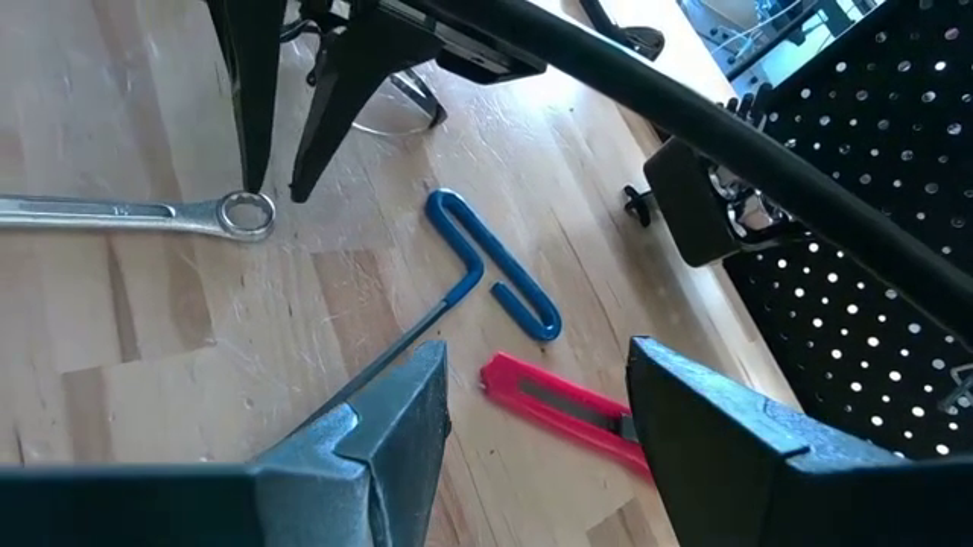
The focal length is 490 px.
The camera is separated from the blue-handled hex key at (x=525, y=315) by 26.8 cm.
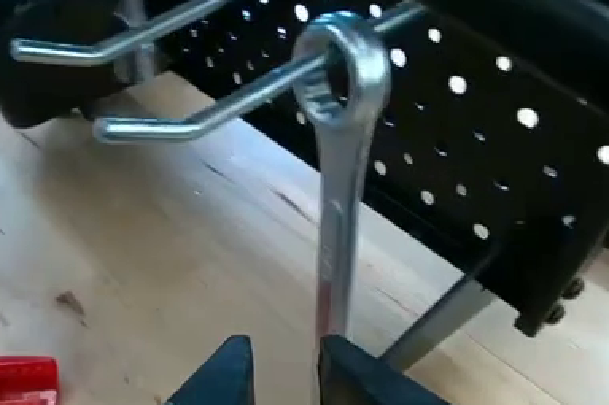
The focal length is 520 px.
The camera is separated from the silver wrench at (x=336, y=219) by 11.3 cm.
